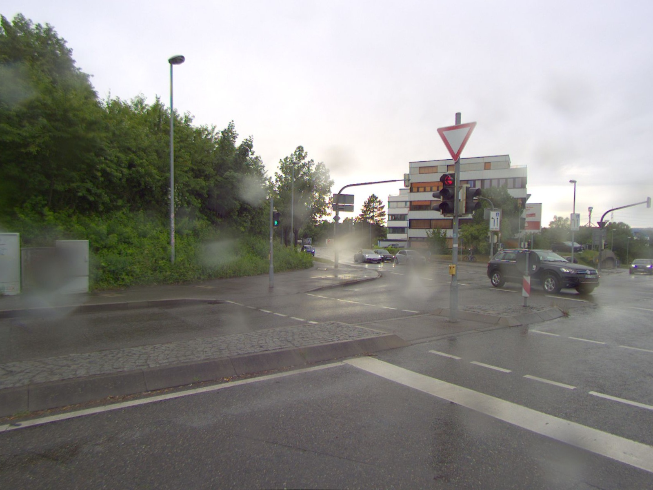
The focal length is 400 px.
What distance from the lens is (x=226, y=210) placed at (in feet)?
77.2

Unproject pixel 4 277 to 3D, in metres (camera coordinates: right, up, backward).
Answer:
(-8.28, -0.81, -9.88)

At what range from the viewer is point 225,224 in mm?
24364

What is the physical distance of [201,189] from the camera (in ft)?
68.2

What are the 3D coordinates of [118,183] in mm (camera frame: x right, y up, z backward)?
(-8687, 2491, -16362)

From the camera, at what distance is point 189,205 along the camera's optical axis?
22586 millimetres

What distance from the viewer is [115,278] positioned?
12.5 meters

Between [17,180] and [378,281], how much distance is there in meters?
15.0

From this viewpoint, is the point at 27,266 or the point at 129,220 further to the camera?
the point at 129,220

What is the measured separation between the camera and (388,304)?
10.9m

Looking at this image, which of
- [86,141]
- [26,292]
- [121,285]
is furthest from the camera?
[86,141]

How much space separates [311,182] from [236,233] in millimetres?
25497

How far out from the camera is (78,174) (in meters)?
13.8

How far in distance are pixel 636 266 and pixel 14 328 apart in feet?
162

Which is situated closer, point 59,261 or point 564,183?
point 59,261

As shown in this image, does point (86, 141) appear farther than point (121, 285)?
Yes

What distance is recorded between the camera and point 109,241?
13.6 metres

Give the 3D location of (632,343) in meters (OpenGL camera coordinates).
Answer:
(5.02, -1.55, -6.90)

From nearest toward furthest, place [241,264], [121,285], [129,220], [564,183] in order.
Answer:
[121,285], [129,220], [241,264], [564,183]

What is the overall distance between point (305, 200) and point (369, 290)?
32.2 metres

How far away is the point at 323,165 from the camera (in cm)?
4931

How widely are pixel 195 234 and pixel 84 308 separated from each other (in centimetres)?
1014

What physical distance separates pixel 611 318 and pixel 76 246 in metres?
13.7
